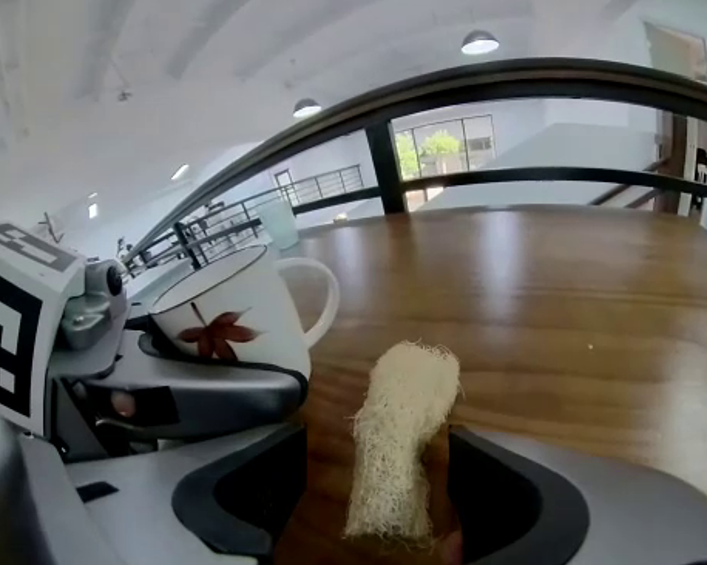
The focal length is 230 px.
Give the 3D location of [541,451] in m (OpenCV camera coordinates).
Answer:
(0.055, 0.049, 0.045)

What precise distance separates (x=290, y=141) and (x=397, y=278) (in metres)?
0.582

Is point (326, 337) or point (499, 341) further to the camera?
point (326, 337)

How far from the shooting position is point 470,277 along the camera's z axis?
0.212 metres

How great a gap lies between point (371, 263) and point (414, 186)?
34.2cm

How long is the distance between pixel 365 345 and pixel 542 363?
12.3 centimetres

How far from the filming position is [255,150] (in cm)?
69.5

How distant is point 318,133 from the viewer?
57.1 cm

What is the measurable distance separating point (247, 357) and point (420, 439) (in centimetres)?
9.4

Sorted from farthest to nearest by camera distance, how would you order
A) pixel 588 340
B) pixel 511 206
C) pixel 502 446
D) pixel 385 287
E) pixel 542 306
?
1. pixel 511 206
2. pixel 385 287
3. pixel 542 306
4. pixel 588 340
5. pixel 502 446

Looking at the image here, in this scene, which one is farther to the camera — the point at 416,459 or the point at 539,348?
the point at 539,348

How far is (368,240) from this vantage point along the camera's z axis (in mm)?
407

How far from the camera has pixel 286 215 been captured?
21.02 inches

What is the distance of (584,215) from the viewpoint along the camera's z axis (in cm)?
27.3

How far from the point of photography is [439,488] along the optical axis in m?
0.076

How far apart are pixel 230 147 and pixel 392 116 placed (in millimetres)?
4777

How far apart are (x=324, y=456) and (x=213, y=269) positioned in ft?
0.398

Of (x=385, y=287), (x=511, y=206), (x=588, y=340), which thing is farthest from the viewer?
(x=511, y=206)

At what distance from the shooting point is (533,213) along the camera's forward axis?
12.65 inches

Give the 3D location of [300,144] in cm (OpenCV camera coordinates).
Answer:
(-15.2, -38.7, 61.4)

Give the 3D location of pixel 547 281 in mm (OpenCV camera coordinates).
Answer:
(171, -5, 169)

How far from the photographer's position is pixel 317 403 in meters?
0.138

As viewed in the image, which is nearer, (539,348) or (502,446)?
(502,446)
